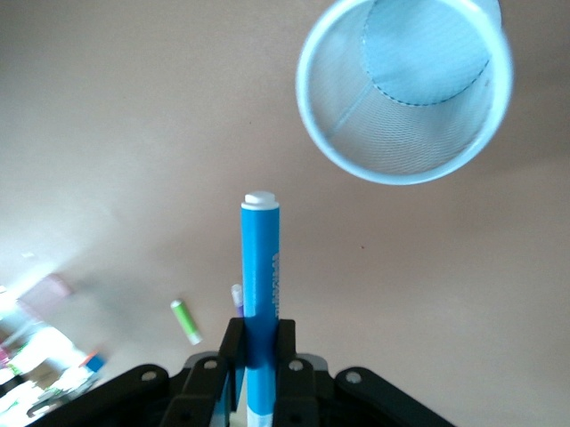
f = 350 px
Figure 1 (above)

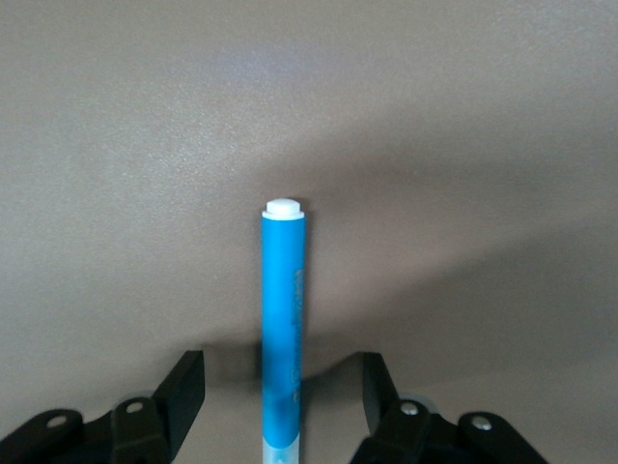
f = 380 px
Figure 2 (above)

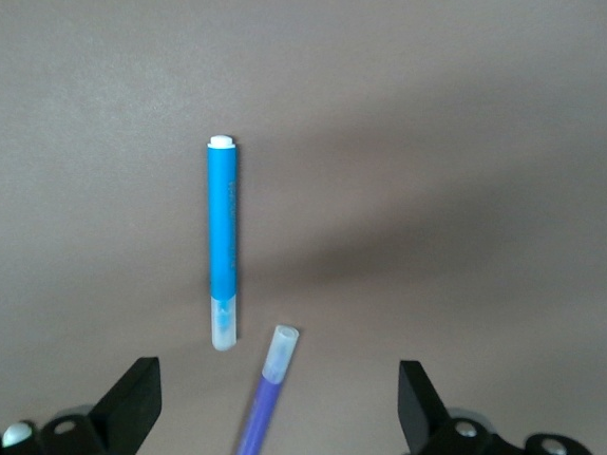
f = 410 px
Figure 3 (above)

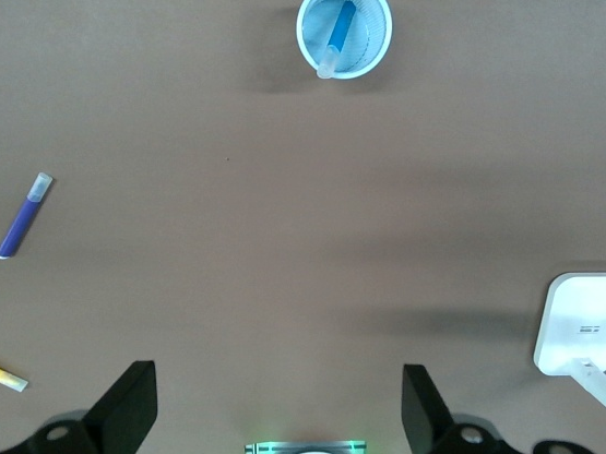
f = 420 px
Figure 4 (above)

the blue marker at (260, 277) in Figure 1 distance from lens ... 13.1 centimeters
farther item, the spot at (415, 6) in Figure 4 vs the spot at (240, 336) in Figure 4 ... The spot at (240, 336) in Figure 4
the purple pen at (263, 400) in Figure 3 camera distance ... 27.7 centimeters
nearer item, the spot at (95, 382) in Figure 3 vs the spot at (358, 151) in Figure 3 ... The spot at (358, 151) in Figure 3
